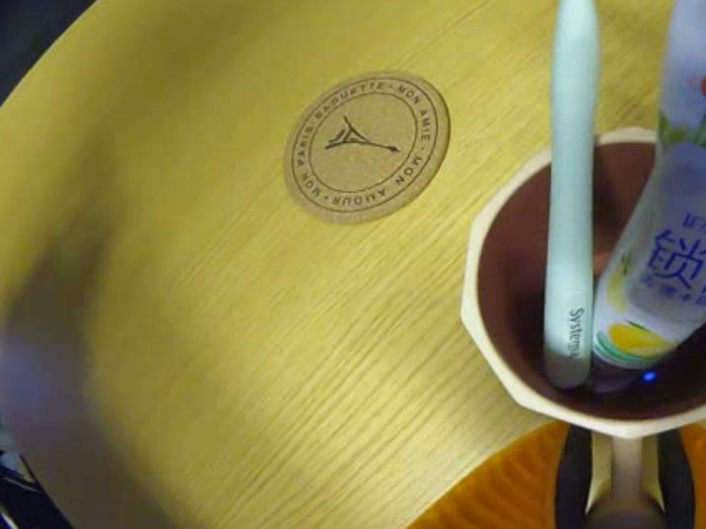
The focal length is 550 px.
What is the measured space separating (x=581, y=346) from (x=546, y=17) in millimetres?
230

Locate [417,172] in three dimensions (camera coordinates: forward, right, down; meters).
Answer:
(0.256, 0.031, -0.050)

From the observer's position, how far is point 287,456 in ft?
0.803

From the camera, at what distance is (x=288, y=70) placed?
325mm

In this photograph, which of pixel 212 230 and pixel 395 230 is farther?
pixel 212 230

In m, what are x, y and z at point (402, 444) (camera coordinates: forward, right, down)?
(0.221, 0.014, 0.087)

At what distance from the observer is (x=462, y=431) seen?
21.0 centimetres

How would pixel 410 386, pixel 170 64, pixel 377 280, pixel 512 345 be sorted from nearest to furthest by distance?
1. pixel 512 345
2. pixel 410 386
3. pixel 377 280
4. pixel 170 64

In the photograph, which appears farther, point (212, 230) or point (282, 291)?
point (212, 230)

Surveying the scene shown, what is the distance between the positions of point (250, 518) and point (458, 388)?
0.144 meters

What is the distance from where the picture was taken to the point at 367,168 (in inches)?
10.61

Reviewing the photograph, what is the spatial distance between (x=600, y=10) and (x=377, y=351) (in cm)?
23.4

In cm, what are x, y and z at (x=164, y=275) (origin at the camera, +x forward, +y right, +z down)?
(31.5, -11.9, 1.1)

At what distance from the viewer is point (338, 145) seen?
0.283m

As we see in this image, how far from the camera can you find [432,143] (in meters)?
0.258

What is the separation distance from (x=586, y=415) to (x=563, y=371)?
0.63 inches

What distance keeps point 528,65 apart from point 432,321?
0.155 metres

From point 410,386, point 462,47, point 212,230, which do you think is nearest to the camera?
point 410,386

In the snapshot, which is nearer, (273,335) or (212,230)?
(273,335)

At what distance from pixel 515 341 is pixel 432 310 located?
0.347 feet

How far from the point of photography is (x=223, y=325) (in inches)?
11.09

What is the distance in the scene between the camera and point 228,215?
0.304 m

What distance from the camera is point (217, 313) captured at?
28.6cm
